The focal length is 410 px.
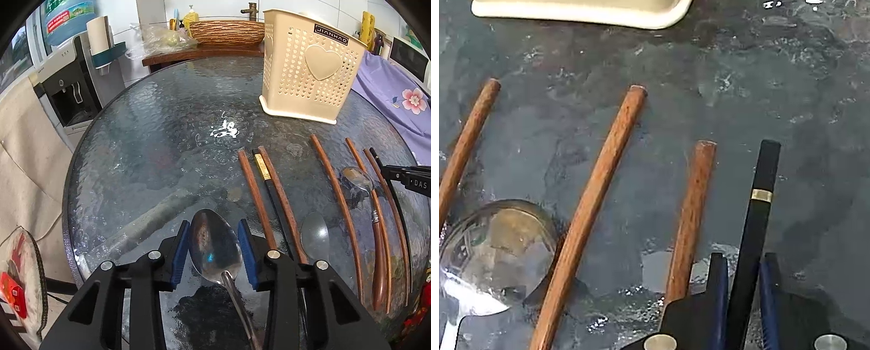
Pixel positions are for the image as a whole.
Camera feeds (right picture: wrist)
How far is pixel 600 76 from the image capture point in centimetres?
17.7

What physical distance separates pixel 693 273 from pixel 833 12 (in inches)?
5.36

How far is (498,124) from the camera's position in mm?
177

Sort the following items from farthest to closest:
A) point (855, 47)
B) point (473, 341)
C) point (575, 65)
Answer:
1. point (575, 65)
2. point (855, 47)
3. point (473, 341)

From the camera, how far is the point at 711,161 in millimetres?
147

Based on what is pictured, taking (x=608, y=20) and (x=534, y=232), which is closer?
(x=534, y=232)

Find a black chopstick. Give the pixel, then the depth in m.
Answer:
[755,222], 0.134 m

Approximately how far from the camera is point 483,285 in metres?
0.145

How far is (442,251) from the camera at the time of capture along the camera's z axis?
0.155 meters

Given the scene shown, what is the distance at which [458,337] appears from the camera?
0.139m

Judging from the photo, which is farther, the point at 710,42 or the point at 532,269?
the point at 710,42

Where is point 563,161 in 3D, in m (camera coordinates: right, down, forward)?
(-0.036, -0.005, 0.162)

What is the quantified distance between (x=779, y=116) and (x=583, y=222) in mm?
83

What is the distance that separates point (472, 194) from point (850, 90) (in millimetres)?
164

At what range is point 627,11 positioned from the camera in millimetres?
182

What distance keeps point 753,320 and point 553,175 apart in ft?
0.302

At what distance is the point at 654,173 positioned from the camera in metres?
0.152

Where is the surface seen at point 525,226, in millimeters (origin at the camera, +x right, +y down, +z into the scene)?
(-50, 19, 151)
